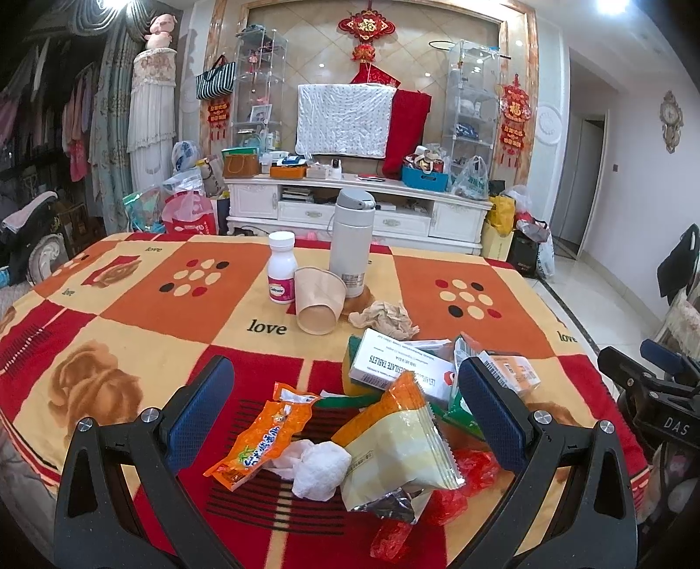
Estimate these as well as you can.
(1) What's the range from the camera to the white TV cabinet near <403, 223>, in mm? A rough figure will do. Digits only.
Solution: 1807
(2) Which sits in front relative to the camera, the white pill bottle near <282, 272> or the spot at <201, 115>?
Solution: white pill bottle near <282, 272>
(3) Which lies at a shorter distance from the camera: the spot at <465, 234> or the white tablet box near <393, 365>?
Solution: white tablet box near <393, 365>
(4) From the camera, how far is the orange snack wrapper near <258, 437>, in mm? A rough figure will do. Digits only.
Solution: 212
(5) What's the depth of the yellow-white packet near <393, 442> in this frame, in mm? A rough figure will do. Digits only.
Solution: 148
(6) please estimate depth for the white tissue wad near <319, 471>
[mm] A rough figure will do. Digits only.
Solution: 154
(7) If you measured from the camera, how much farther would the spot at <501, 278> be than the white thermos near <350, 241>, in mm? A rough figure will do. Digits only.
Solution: 167
